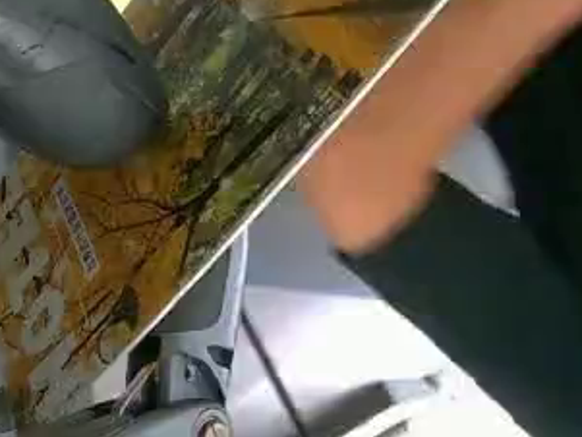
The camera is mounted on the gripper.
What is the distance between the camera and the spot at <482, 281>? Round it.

61 cm

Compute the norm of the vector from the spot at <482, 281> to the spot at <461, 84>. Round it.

14 cm

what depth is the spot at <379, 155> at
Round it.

57 cm

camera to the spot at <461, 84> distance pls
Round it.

56 cm

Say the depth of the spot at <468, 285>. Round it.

60 cm

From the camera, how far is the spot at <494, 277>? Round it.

61 cm

